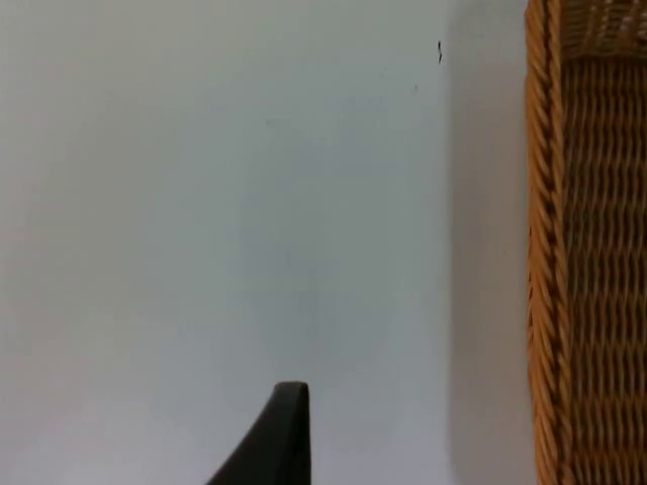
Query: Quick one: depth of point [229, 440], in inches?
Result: 12.4 in
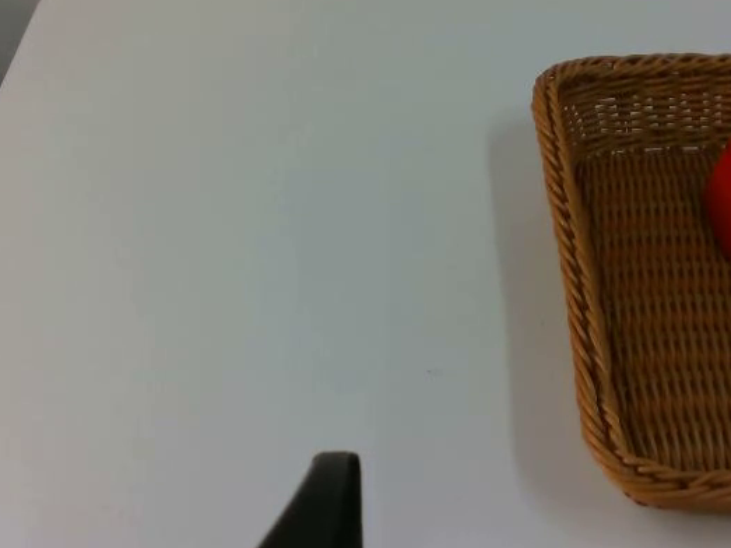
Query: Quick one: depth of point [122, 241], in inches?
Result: 21.5 in
